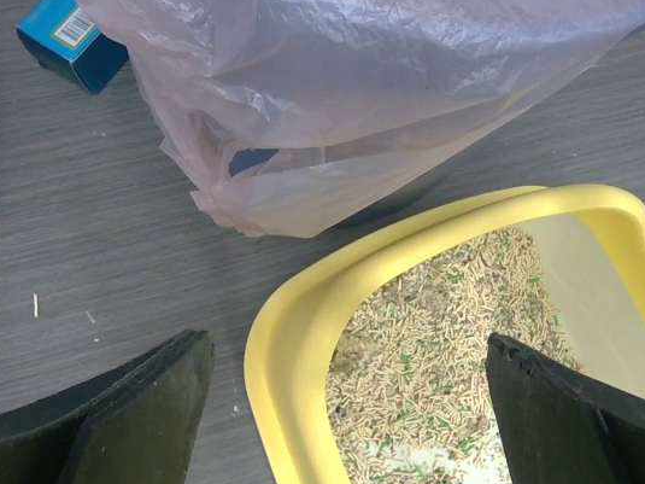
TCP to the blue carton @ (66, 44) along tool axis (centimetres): 27
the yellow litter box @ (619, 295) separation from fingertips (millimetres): 277
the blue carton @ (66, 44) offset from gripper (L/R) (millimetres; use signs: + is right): -208
